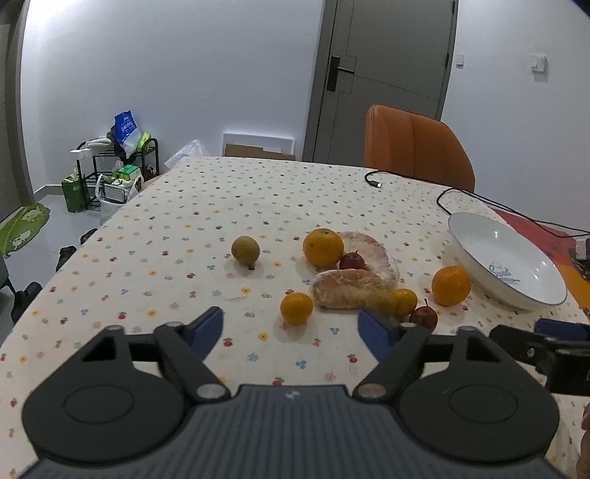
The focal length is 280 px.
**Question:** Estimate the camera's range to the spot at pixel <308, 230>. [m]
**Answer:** 0.32 meters.

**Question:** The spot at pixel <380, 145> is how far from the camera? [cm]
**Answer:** 61 centimeters.

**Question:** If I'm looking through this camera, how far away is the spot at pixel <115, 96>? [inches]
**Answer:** 56 inches.

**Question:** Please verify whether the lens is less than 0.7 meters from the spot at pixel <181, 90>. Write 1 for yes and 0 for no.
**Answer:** 0

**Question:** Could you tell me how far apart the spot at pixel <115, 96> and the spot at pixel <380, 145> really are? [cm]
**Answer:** 184 centimeters.

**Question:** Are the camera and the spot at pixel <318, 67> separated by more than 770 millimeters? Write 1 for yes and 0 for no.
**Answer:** 1

